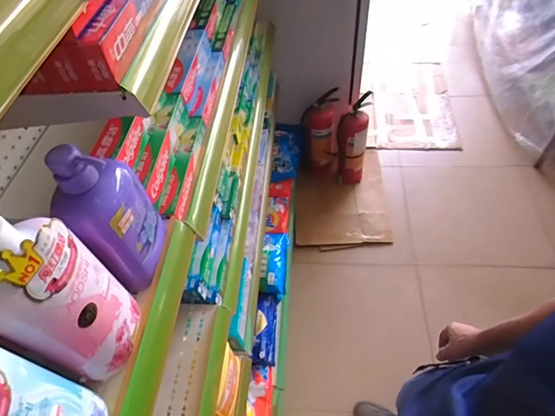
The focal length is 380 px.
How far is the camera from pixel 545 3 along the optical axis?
152.6cm

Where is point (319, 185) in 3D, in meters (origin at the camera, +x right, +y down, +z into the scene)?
(0.212, -0.113, 1.914)

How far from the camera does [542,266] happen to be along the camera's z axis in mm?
1582

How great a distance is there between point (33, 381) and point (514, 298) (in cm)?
172.6

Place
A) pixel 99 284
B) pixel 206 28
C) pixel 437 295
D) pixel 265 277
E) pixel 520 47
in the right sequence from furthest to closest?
pixel 520 47 → pixel 437 295 → pixel 265 277 → pixel 206 28 → pixel 99 284

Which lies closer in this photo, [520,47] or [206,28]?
[206,28]

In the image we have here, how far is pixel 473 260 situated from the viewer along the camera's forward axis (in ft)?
5.364

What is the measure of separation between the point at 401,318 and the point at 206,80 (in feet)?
4.362

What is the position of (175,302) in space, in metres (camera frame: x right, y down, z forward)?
(-0.136, 0.126, 0.504)

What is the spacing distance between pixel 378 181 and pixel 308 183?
1.337ft

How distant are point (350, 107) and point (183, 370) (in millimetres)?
1340

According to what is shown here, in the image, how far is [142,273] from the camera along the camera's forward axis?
44.0 cm

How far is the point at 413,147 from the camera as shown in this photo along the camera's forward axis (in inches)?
81.72

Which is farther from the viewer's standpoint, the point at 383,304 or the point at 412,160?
the point at 412,160

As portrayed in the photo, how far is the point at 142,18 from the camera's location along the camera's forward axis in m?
0.415

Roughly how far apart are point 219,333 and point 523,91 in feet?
6.195

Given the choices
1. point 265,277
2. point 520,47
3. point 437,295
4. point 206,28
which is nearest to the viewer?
point 206,28

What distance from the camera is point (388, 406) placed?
1402 mm

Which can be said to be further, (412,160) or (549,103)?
(412,160)

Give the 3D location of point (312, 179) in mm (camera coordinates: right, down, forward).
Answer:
(181, -146, 1928)

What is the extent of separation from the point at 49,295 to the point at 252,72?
1.079m

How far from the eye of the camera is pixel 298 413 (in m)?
1.339

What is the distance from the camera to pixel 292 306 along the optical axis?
162.8 centimetres
